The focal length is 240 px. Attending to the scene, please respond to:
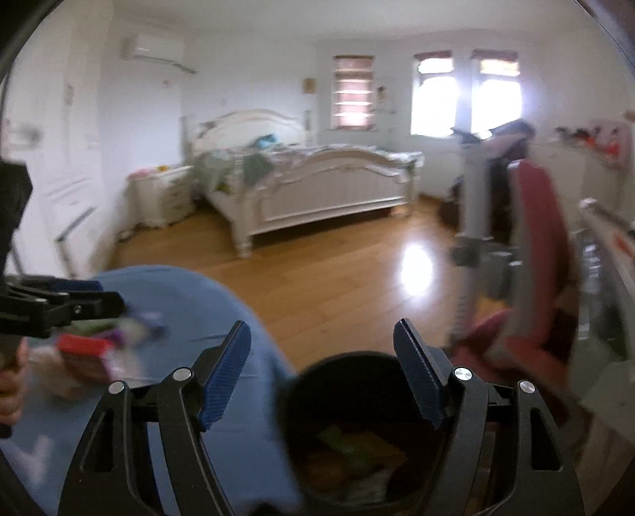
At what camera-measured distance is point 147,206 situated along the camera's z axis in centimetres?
219.8

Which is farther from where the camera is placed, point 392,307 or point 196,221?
point 196,221

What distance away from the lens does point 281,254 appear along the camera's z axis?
5.703 ft

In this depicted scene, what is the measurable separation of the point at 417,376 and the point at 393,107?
4268 mm

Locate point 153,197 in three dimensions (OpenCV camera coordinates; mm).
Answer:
(-1771, -712, 2137)

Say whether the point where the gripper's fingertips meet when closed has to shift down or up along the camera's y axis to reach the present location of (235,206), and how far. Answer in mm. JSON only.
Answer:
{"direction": "up", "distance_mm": 408}

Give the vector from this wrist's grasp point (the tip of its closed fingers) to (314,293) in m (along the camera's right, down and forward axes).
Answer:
(-0.029, 0.122, 1.206)

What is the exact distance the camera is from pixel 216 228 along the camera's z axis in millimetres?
2220

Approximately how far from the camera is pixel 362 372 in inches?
15.78

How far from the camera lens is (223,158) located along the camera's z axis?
215.8cm

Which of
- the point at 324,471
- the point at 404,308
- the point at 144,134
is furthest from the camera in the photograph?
the point at 144,134

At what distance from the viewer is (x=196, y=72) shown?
233.4 cm

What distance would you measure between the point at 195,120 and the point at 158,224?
1.61 metres

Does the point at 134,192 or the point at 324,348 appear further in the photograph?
the point at 134,192

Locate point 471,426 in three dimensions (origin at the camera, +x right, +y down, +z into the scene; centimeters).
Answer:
(4.1, 4.4, 4.6)

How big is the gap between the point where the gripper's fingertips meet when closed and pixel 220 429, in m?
0.15

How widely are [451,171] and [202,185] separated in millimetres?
3293

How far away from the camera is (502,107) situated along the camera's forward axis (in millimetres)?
1944

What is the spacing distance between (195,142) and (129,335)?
134.91 inches

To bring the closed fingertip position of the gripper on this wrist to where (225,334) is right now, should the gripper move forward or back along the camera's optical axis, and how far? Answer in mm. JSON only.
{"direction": "forward", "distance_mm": 146}

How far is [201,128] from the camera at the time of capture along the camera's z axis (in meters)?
2.76

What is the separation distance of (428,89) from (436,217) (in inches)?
84.73

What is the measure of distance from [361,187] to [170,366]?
2.10 metres

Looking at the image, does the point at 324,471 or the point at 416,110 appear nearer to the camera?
the point at 324,471

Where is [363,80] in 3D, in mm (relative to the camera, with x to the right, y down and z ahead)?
(746, -3108, 3276)

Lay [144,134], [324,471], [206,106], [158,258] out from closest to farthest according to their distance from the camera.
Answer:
[324,471], [158,258], [144,134], [206,106]

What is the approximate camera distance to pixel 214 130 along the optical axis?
2.86 m
